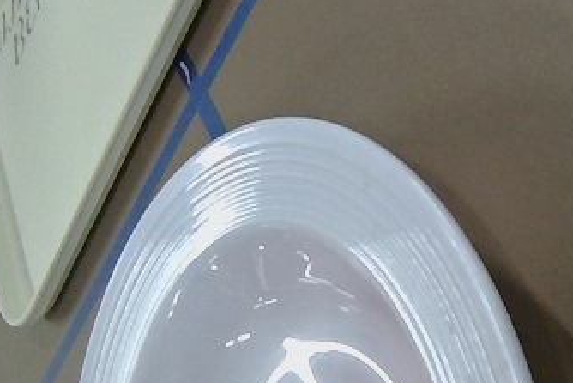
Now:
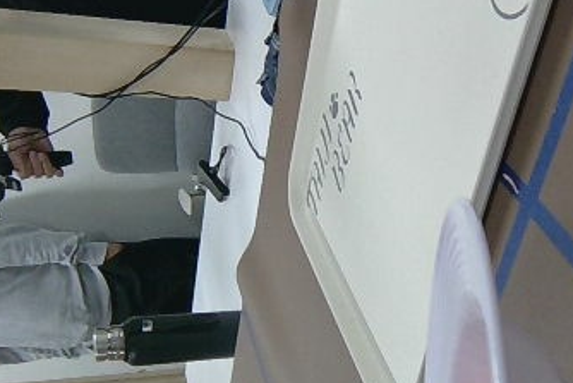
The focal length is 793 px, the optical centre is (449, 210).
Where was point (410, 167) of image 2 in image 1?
[92, 44]
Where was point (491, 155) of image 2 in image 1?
[168, 37]
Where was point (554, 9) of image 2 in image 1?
out of view
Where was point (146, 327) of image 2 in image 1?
out of view
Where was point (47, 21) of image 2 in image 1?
out of view
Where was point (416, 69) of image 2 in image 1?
out of view
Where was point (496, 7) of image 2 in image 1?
out of view
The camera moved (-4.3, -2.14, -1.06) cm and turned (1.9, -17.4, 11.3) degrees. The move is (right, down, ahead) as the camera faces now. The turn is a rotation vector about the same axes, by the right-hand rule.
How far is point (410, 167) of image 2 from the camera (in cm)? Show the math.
In image 1: (92, 44)
Lens distortion: small
With the camera's turn undone = (92, 44) rotated by (-1.9, 17.4, -11.3) degrees = (334, 128)
Shift in x = 334 - 410 = -76 px
Pixels from centre = 334 - 449 = -115 px
Depth = (focal length * move right - pixels from centre * move ahead) / shift = (793 * (-4.3) - (-115) * (-1.06)) / (-76) = (-3409.9 - 121.9) / (-76) = -3531.8 / (-76) = 46.5 cm
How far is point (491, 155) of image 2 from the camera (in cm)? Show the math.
In image 1: (168, 37)
Lens distortion: small
With the camera's turn undone = (168, 37) rotated by (-1.9, 17.4, -11.3) degrees = (396, 106)
Shift in x = 396 - 491 = -95 px
Pixels from centre = 396 - 449 = -53 px
Depth = (focal length * move right - pixels from centre * move ahead) / shift = (793 * (-4.3) - (-53) * (-1.06)) / (-95) = (-3409.9 - 56.18) / (-95) = -3466.08 / (-95) = 36.5 cm
